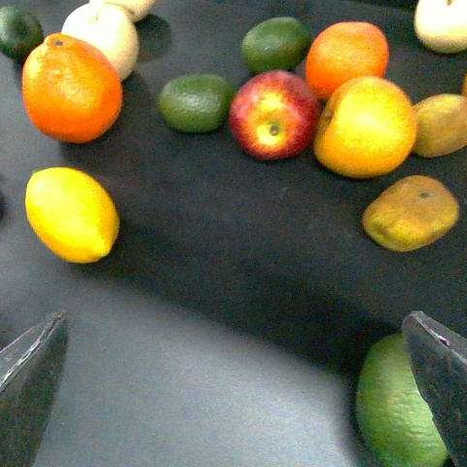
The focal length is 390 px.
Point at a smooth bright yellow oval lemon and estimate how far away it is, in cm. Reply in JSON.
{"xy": [72, 213], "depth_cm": 28.7}
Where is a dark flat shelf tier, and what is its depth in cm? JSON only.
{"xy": [211, 408], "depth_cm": 26.0}
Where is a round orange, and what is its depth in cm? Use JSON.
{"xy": [72, 86], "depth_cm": 34.0}
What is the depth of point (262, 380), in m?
0.269
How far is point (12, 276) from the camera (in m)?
0.322
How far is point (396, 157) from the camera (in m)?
0.325
